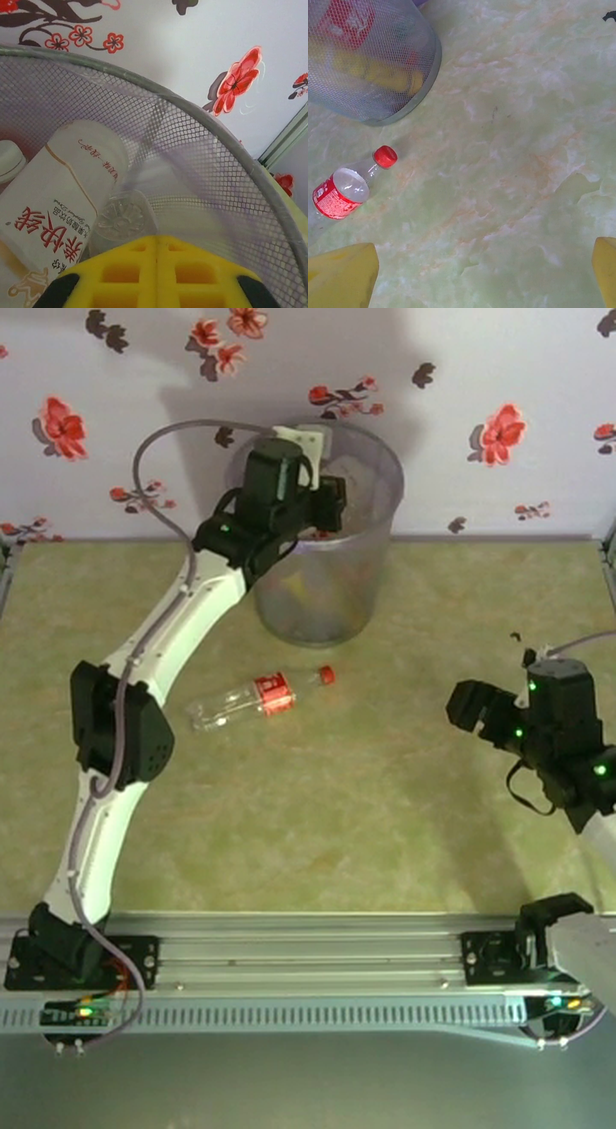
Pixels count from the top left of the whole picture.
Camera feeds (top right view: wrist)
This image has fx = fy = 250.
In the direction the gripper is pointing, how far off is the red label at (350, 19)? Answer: 24.0 centimeters
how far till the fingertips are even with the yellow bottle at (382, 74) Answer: 28.1 centimeters
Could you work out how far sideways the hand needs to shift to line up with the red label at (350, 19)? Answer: 14.5 centimeters left
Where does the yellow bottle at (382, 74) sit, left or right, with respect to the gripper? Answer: left
